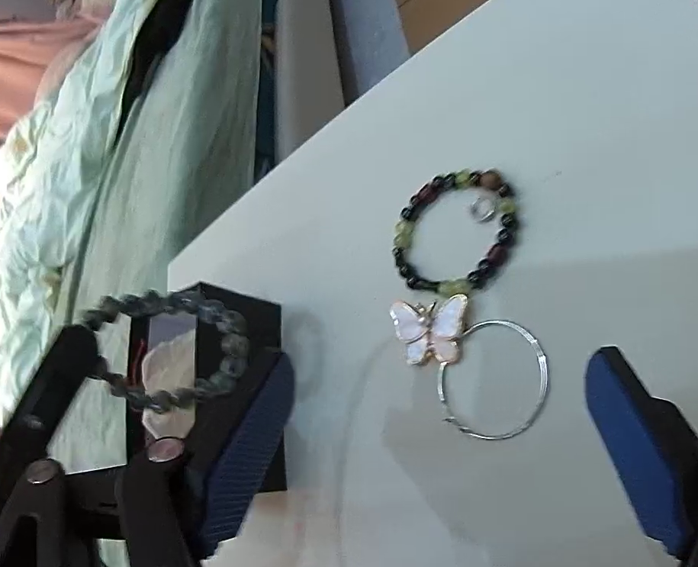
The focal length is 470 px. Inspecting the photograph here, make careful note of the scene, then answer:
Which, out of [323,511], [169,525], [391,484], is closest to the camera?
[169,525]

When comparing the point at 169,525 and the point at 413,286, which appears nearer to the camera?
the point at 169,525

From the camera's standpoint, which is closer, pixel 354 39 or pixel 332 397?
pixel 332 397

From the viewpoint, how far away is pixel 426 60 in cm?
24.9

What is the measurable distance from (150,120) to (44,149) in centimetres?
79.5

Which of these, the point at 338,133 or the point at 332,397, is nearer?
the point at 332,397

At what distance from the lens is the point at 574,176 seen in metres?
0.17

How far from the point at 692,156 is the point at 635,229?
1.48 inches

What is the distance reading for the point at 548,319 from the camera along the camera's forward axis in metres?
0.17

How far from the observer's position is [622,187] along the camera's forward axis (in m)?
0.16

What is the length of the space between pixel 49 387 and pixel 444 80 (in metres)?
0.24

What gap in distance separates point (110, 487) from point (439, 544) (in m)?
0.15

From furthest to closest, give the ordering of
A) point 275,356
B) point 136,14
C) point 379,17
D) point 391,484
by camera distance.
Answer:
point 379,17, point 136,14, point 391,484, point 275,356

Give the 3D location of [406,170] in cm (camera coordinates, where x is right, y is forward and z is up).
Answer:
(3.0, 24.1, 5.9)

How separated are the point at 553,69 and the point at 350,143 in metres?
0.13

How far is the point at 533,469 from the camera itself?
163 millimetres

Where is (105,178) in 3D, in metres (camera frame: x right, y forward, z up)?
(-0.416, 0.702, 0.160)

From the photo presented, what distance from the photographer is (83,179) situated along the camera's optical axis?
0.71 meters

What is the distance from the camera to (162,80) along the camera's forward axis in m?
0.65

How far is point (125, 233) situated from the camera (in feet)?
1.80

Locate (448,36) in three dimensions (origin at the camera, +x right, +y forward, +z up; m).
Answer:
(0.054, 0.241, 0.143)

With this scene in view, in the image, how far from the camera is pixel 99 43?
1060 mm

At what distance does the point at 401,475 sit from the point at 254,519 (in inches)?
4.82
